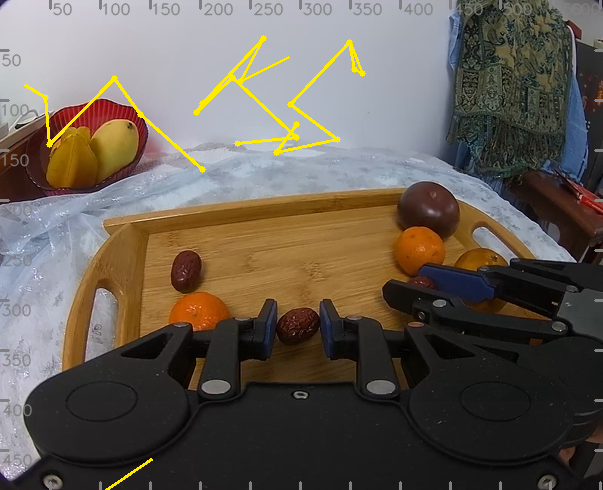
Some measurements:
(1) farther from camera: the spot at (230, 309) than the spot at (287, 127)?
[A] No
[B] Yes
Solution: A
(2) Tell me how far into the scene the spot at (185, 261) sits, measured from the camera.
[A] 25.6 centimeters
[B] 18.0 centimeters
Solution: B
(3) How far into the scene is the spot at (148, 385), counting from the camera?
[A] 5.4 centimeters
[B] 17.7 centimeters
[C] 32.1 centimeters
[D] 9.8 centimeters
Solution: A
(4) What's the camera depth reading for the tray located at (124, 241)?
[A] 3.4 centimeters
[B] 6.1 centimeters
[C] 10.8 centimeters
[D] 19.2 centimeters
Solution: D
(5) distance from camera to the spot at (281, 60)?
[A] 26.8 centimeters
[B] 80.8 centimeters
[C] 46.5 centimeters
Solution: C
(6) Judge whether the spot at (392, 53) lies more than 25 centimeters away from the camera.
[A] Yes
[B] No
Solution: A
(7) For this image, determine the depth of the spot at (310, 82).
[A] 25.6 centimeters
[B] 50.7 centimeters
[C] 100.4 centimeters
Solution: B
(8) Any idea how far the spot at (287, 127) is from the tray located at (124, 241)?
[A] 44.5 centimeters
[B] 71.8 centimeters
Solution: A
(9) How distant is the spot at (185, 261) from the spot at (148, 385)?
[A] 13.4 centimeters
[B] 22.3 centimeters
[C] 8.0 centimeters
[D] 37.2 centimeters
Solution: A
